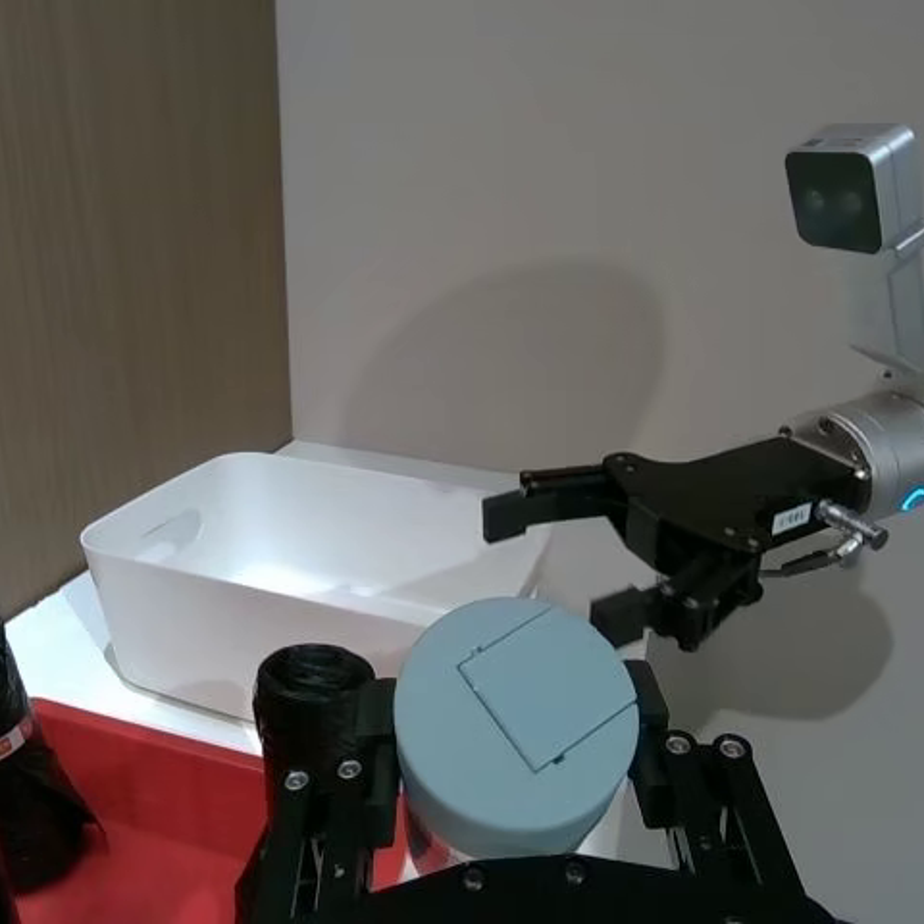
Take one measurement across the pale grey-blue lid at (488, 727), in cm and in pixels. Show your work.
Actual size ≈ 4.8 cm
Endpoints: (397, 727), (638, 727)
Apparent size = 638 − 397 = 241 px
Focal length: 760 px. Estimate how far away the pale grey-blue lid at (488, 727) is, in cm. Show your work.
Distance from the camera = focal length × actual size / apparent size = 760 × 4.8 / 241 = 15.1 cm
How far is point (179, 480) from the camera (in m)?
0.599
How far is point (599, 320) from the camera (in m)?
0.834
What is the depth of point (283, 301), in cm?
92.8
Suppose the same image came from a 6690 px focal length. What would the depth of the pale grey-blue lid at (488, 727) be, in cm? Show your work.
Distance from the camera = focal length × actual size / apparent size = 6690 × 4.8 / 241 = 133.2 cm
